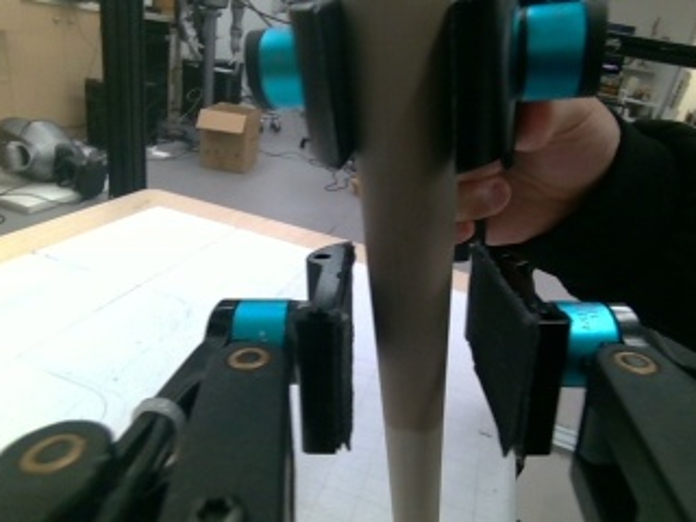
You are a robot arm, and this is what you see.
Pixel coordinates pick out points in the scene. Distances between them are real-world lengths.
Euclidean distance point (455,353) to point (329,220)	2174 millimetres.
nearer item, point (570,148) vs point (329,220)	Point (570,148).
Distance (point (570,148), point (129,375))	338 millimetres.
